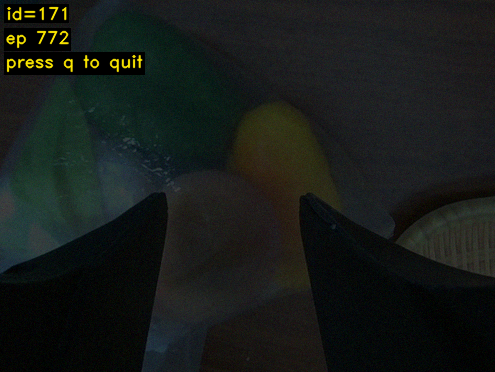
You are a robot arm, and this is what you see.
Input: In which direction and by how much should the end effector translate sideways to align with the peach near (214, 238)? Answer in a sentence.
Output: In the left-right direction, the peach near (214, 238) is displaced from the claw by 0.8 cm to the left.
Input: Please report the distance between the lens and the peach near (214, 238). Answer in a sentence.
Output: The peach near (214, 238) appears at a camera distance of 17.5 cm.
